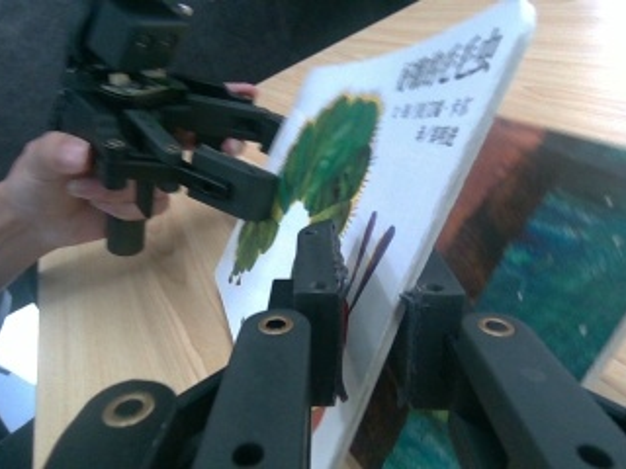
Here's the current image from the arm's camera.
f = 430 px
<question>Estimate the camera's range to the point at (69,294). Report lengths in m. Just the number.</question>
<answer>0.310</answer>
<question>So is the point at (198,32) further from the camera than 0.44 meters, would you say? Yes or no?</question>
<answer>Yes.</answer>
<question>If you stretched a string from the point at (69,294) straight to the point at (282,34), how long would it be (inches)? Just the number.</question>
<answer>41.3</answer>
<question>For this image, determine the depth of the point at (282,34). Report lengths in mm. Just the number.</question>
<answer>1169</answer>
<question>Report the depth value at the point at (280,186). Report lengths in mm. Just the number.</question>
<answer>198</answer>
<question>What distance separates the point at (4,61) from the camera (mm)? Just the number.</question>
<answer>910</answer>
